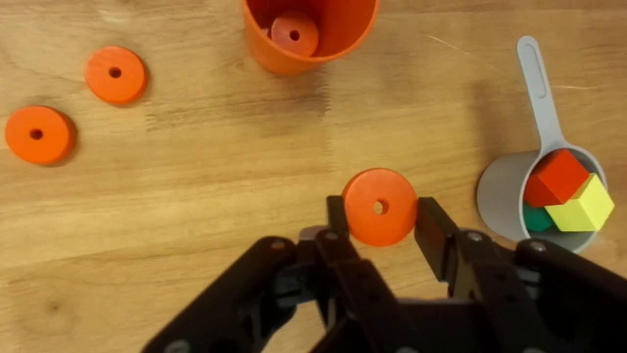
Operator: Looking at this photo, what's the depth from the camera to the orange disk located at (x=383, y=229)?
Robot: It's 16.5 cm away.
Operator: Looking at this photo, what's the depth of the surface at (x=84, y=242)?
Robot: It's 24.4 cm away.
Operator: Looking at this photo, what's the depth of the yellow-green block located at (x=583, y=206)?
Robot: It's 26.7 cm away.
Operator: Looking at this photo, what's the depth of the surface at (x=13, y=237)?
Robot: It's 23.3 cm away.
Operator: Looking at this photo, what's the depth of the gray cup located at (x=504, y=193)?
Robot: It's 28.3 cm away.
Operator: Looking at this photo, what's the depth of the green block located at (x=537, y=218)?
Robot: It's 29.4 cm away.
